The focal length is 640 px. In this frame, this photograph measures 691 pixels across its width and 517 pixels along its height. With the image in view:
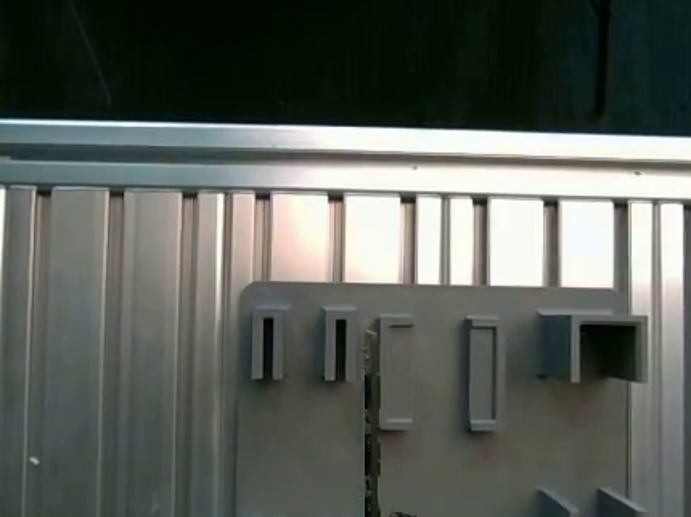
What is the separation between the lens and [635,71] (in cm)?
120.1

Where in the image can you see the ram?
(373, 427)

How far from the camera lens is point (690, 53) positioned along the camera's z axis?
121.5 cm

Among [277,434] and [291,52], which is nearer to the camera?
[277,434]

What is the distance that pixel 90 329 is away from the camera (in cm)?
33.3

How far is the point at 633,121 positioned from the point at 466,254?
989 mm

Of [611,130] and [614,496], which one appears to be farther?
[611,130]

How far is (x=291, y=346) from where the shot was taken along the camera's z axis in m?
0.33

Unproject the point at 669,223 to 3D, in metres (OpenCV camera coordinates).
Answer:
(0.180, -0.019, 0.359)

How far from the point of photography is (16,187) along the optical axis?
0.34 metres

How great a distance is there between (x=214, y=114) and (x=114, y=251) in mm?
845

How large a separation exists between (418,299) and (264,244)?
88mm

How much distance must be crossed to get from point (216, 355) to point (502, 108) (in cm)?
96.1

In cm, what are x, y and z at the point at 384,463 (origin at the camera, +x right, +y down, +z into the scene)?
(2.1, 10.8, 33.0)

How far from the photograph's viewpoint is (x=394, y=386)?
12.90 inches

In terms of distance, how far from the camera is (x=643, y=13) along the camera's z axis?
1.22 metres

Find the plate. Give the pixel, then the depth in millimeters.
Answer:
(442, 476), 332 millimeters

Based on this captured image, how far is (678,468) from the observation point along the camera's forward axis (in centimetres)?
34.5

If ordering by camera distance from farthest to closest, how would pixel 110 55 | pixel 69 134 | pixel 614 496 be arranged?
pixel 110 55 > pixel 69 134 > pixel 614 496
